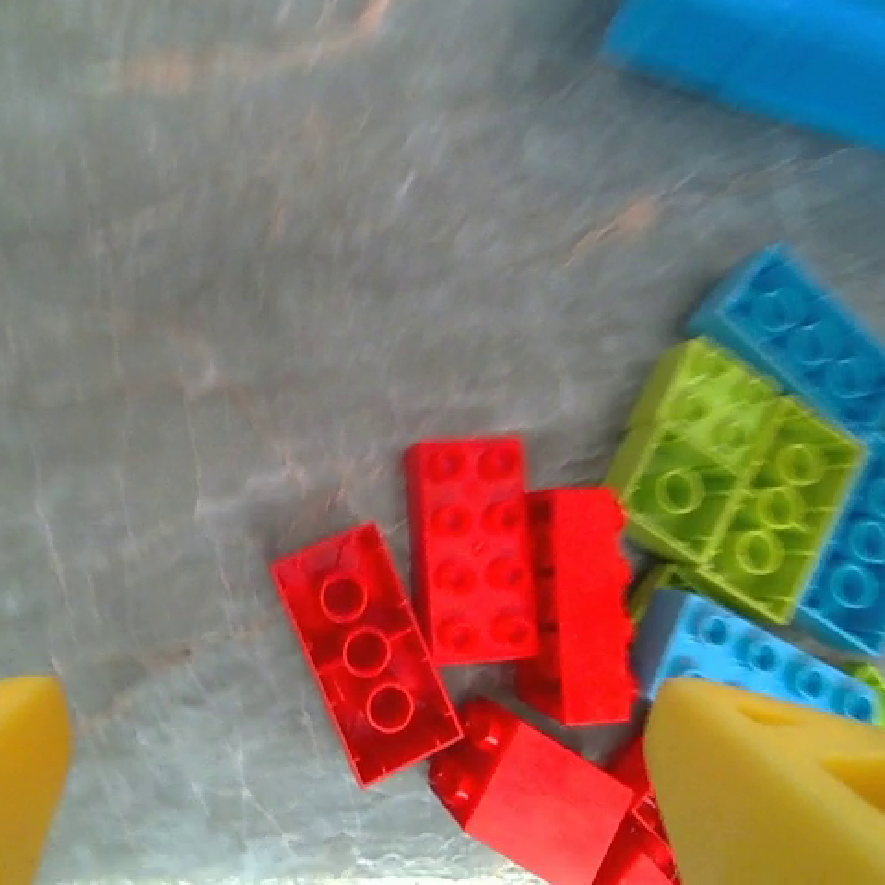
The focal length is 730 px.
Question: Work out how far the gripper fingertips are from the red lego near (395, 718). Report lengths in centimeters.
Answer: 10.9 cm

